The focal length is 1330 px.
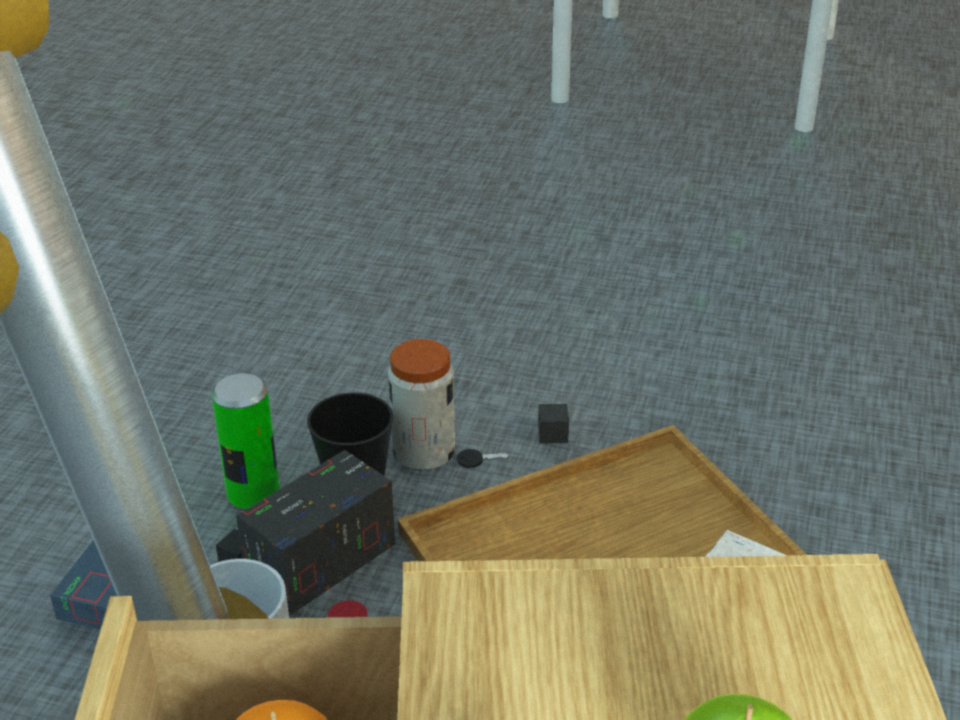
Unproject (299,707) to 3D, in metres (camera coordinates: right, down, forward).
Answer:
(-0.100, 0.192, 0.738)

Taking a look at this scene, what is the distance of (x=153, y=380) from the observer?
58.87 inches

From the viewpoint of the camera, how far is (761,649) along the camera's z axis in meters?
0.704

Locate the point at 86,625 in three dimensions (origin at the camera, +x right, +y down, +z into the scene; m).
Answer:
(-0.351, 0.237, 1.188)

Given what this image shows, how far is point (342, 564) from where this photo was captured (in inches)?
48.20

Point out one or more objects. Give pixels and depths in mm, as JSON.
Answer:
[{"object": "can", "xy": [245, 439], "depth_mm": 1260}, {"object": "box", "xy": [320, 527], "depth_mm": 1178}]

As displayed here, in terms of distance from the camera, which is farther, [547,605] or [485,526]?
[485,526]

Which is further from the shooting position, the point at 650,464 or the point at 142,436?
the point at 650,464

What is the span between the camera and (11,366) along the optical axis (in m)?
1.519

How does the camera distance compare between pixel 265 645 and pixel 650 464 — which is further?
pixel 650 464

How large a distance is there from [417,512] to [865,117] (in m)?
1.130

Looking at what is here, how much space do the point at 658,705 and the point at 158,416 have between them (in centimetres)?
89.0

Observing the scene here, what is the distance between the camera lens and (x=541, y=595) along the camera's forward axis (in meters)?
0.738

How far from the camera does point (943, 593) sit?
1217mm

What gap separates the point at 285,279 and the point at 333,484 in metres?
0.508

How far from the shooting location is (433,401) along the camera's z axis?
51.57 inches

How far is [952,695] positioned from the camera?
1.119m

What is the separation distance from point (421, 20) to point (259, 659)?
1.798 meters
